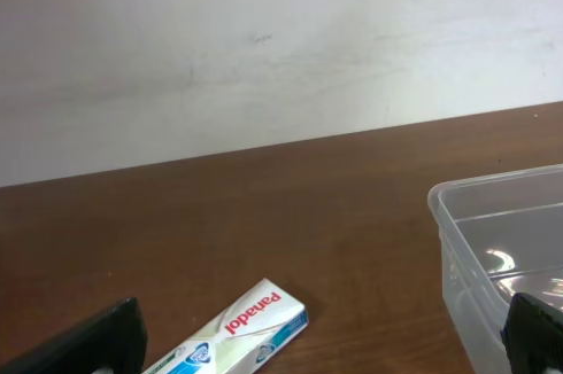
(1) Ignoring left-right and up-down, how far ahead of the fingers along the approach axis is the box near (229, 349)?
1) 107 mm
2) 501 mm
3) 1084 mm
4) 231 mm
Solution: 1)
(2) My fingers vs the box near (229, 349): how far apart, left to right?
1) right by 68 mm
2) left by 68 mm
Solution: 2)
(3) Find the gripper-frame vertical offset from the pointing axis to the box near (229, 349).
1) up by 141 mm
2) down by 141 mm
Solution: 2)
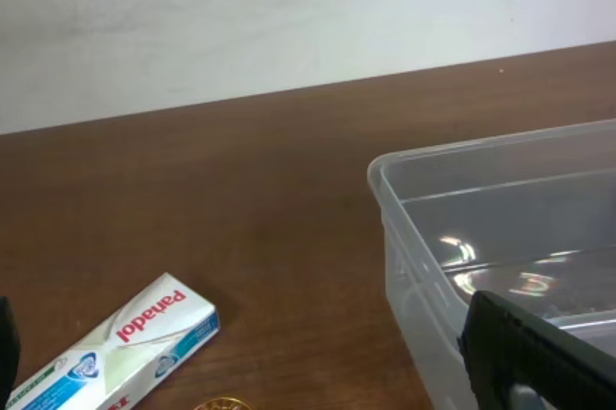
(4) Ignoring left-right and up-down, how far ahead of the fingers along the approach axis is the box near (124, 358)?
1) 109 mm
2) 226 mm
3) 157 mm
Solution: 1)
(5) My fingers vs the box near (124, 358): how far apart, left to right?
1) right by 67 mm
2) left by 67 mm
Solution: 2)
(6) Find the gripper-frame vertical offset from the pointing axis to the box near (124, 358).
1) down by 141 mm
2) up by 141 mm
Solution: 1)
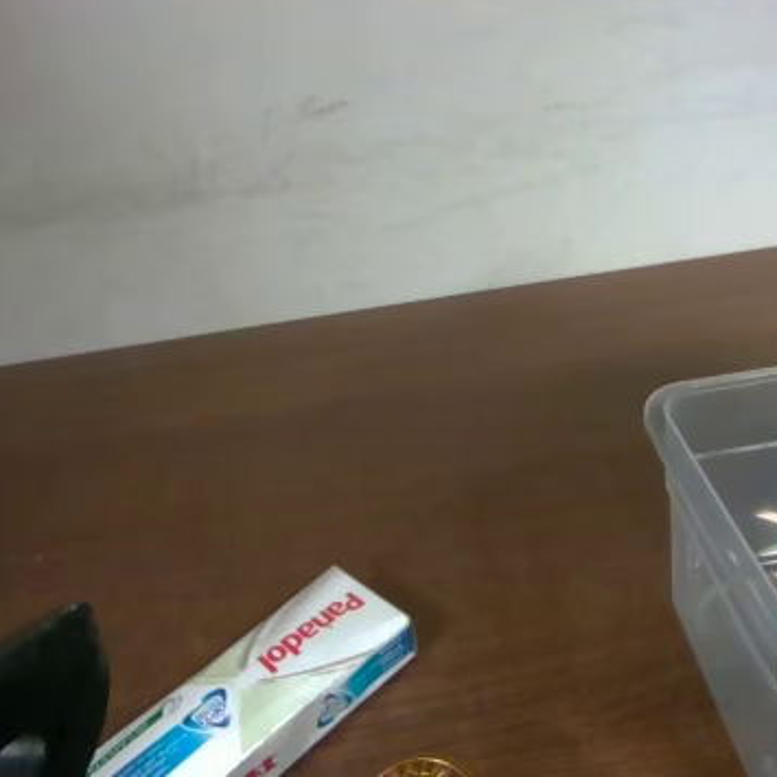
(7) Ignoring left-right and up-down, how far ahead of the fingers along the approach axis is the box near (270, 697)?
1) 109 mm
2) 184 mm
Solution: 1)
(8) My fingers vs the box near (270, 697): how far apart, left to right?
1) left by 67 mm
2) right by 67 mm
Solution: 1)
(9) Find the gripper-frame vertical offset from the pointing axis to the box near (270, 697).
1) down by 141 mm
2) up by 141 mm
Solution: 1)
